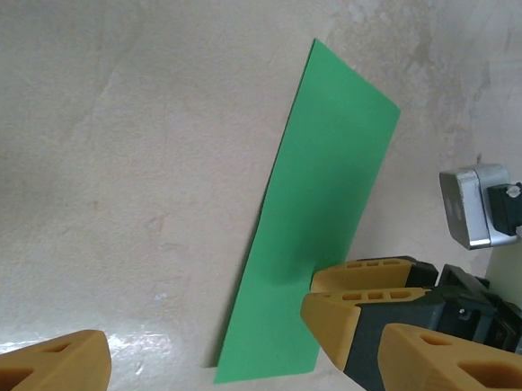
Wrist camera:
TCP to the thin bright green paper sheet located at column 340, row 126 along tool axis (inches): 6
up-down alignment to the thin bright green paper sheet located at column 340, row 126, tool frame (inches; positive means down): -1
